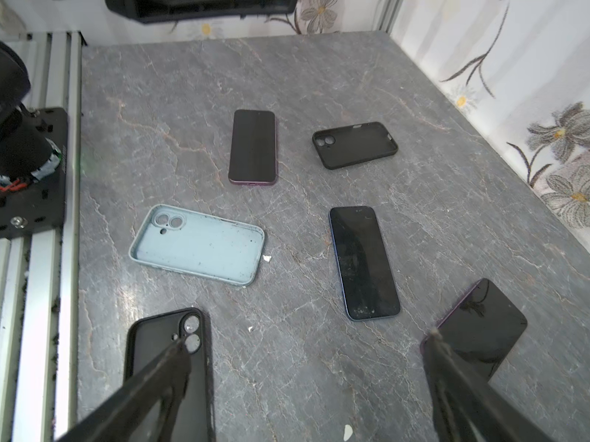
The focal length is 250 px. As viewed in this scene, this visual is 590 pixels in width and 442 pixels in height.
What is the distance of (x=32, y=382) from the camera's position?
0.808ft

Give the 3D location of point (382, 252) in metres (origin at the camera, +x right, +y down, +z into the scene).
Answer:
(0.120, 0.040, 0.337)

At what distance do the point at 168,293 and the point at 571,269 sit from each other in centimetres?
57.8

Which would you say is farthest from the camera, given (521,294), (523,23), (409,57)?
(409,57)

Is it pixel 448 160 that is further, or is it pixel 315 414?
pixel 448 160

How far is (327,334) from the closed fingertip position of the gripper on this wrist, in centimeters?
21.4

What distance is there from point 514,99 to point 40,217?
0.783 metres

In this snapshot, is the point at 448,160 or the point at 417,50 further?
the point at 417,50

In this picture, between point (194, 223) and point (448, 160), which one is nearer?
point (194, 223)

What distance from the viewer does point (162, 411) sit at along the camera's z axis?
8.6cm

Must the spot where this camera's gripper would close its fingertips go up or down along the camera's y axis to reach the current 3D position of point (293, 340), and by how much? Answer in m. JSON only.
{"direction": "down", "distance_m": 0.078}

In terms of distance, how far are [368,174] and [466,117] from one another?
34.7 cm

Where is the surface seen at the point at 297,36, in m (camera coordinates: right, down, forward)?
(0.007, -0.421, 0.594)

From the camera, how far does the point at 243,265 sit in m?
0.318

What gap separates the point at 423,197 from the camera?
1.324 ft

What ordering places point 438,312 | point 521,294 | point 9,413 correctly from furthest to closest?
point 521,294 > point 438,312 > point 9,413

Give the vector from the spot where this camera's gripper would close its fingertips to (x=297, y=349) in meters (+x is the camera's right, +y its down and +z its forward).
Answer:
(0.001, 0.086, 0.187)

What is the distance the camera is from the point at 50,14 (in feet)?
1.520

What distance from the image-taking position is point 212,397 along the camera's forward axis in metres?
0.255

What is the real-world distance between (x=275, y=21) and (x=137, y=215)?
543 millimetres

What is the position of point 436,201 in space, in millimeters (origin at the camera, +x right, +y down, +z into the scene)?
(234, -31, 403)

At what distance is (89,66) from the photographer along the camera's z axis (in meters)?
0.456

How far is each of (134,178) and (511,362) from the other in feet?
1.771

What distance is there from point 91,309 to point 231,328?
149mm

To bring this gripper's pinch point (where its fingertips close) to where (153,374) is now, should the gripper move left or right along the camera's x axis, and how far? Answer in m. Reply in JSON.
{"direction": "left", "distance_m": 0.045}

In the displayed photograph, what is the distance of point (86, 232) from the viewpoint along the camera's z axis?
1.040ft

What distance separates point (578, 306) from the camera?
345mm
